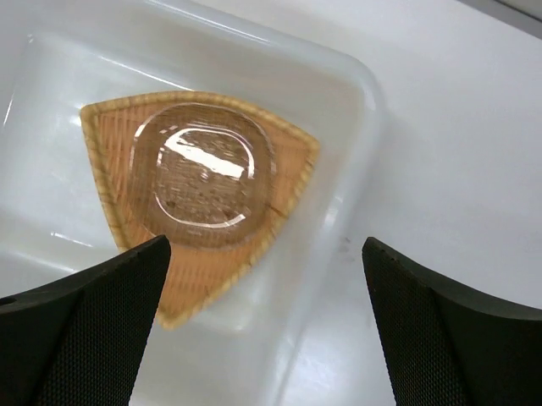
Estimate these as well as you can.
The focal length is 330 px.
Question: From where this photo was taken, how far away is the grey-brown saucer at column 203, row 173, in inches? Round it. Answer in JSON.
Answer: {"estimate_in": 14}

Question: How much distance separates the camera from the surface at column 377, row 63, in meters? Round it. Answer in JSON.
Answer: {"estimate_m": 0.36}

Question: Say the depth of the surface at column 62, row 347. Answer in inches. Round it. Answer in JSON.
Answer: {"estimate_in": 3}

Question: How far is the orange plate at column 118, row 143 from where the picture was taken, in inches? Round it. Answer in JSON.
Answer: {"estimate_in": 13}

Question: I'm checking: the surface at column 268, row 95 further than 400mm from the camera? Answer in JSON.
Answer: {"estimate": false}

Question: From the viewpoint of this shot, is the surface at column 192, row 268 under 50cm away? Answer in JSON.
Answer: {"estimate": true}

